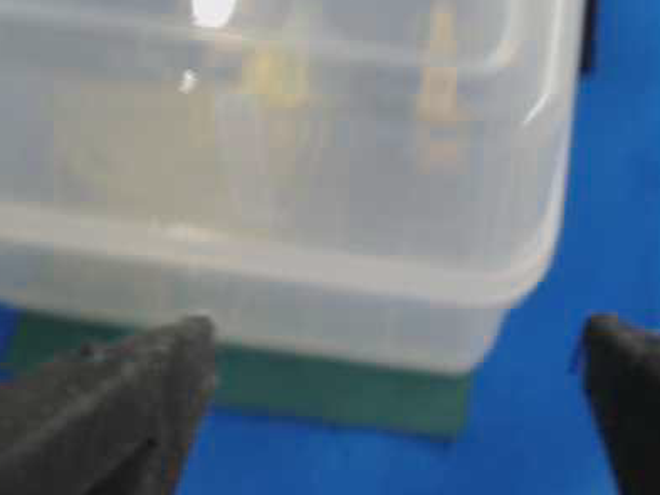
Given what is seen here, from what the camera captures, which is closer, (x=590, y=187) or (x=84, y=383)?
(x=84, y=383)

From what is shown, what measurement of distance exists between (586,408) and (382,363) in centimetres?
6.9

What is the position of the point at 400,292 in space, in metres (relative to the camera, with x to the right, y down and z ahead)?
(0.018, 0.012, 0.278)

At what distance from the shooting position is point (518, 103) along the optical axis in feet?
0.767

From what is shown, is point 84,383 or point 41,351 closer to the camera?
point 84,383

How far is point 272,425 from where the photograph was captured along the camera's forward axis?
0.343 meters

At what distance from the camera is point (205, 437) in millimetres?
341

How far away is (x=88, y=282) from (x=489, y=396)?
0.434 feet

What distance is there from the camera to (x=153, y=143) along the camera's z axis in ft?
0.871

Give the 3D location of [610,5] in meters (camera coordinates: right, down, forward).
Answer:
(0.113, -0.097, 0.430)

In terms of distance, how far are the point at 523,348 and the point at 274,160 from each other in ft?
0.440

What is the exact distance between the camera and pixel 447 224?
0.263 metres

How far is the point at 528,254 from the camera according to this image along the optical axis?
0.899 ft

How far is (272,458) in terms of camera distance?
33.7cm

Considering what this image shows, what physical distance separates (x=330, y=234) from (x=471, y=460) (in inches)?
4.06

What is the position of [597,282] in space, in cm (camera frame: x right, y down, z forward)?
(9.3, 1.2, 36.7)

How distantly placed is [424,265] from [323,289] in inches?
1.10

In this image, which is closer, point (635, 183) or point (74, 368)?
point (74, 368)

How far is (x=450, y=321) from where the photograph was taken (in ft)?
0.981

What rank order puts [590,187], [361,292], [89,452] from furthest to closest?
[590,187] > [361,292] > [89,452]

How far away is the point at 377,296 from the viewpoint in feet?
0.923

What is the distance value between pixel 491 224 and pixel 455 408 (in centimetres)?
10.0

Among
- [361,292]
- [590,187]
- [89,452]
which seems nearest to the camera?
[89,452]
